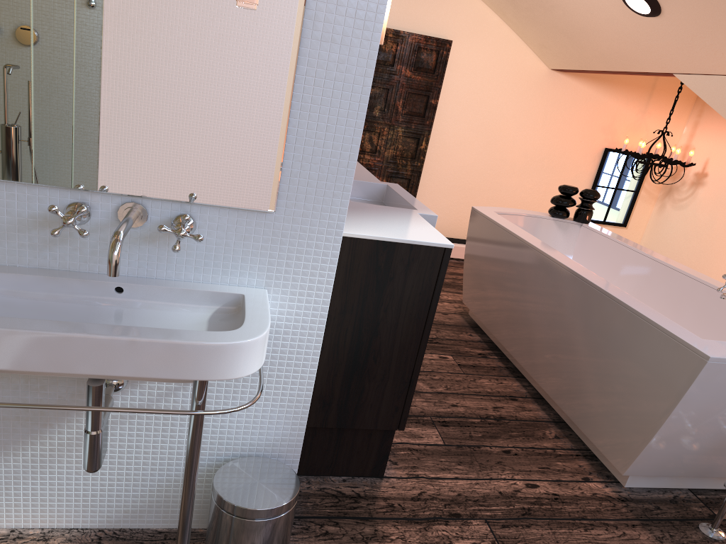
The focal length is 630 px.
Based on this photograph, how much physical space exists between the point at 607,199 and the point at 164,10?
16.0 ft

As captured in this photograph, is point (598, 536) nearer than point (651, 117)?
Yes

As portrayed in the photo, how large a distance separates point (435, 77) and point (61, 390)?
3.93 m

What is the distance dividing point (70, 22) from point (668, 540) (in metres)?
2.26

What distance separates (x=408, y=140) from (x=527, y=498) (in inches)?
129

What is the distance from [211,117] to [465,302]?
2.67 meters

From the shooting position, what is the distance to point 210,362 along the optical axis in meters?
1.19

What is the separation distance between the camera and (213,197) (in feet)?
4.52

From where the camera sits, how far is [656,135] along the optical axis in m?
5.27

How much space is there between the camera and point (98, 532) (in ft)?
5.65

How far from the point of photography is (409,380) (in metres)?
1.99

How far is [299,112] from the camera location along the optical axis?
1.36m

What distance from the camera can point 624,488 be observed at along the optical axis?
235 centimetres

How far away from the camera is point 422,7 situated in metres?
4.59

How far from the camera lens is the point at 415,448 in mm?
2371

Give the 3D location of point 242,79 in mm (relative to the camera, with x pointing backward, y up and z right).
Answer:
(-1298, 450, -248)

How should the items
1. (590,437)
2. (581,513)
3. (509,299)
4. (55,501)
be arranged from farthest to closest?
(509,299), (590,437), (581,513), (55,501)

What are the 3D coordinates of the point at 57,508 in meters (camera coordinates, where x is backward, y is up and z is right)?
(-1.68, -0.57, -0.82)

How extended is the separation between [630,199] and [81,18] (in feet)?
16.8

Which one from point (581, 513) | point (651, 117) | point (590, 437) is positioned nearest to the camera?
point (581, 513)

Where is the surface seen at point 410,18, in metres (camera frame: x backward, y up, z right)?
(-4.60, 2.04, 0.35)

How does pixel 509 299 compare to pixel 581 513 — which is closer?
pixel 581 513

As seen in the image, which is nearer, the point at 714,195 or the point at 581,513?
the point at 581,513
